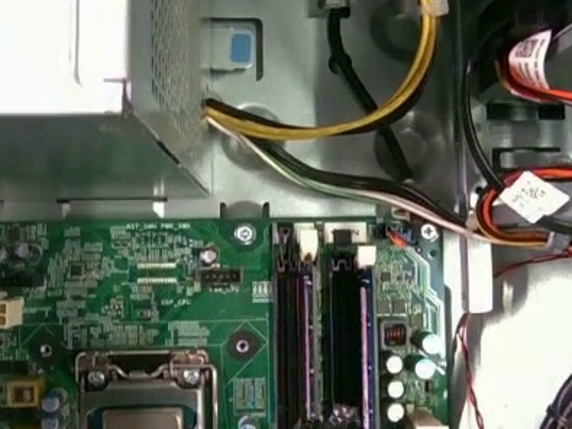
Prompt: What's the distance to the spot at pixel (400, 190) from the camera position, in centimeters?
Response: It's roughly 22.5 centimeters from the lens.

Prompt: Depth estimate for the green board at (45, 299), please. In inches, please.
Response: About 8.7 inches.

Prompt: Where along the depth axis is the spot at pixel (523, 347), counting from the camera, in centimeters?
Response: I'd say 24.4 centimeters.

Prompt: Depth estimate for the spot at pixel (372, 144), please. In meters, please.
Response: It's about 0.241 meters away.

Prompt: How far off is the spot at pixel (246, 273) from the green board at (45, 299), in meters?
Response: Roughly 0.078 meters.

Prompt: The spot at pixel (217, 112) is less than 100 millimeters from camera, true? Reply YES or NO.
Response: NO

